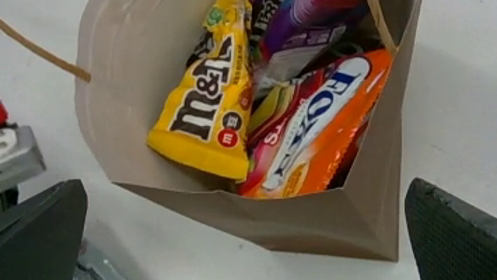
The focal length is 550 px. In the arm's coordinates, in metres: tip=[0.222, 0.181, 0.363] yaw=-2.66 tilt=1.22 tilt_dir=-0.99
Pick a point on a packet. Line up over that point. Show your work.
Packet: at (199, 130)
Where the gripper would land: (354, 262)
Offset right in the image: about -0.070 m
Offset up in the image: about 0.065 m
Image right, in the arm's axes = (cos(yaw), sin(yaw)) = (cos(-2.66), sin(-2.66)) = (-0.886, -0.463)
Image up, in the arm's axes = (-sin(yaw), cos(yaw)) = (0.463, -0.886)
Move = offset right * image right + offset up * image up = -0.070 * (-0.886, -0.463) + 0.065 * (0.463, -0.886) = (0.092, -0.025) m
Target = tip + move = (0.222, 0.181) + (0.092, -0.025) = (0.314, 0.156) m
Length of the move = sqrt(0.092^2 + (-0.025)^2) = 0.095 m
Already lined up (within 0.02 m)? 0.095 >= 0.02, so no
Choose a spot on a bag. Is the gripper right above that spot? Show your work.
Bag: at (140, 27)
Where the gripper would land: (354, 262)
Offset right in the image: about -0.100 m
Offset up in the image: about 0.124 m
Image right, in the arm's axes = (cos(yaw), sin(yaw)) = (cos(-2.66), sin(-2.66)) = (-0.886, -0.463)
Image up, in the arm's axes = (-sin(yaw), cos(yaw)) = (0.463, -0.886)
Move = offset right * image right + offset up * image up = -0.100 * (-0.886, -0.463) + 0.124 * (0.463, -0.886) = (0.146, -0.064) m
Target = tip + move = (0.222, 0.181) + (0.146, -0.064) = (0.368, 0.117) m
Length of the move = sqrt(0.146^2 + (-0.064)^2) = 0.159 m
Lined up (within 0.02 m)? 0.159 >= 0.02, so no
